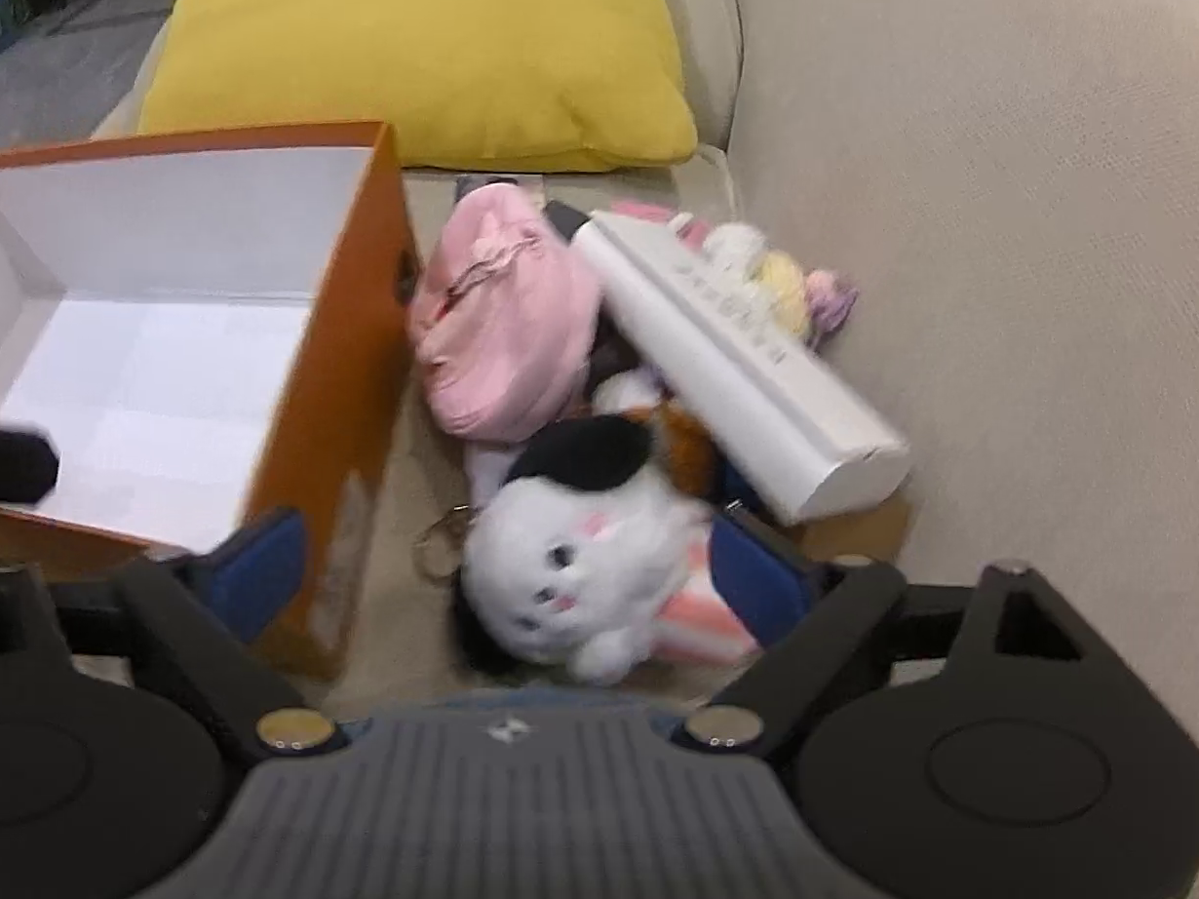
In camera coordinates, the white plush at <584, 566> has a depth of 22.9 centimeters.
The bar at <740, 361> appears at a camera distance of 23.4 centimeters.
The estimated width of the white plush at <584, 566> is 7.6 centimeters.
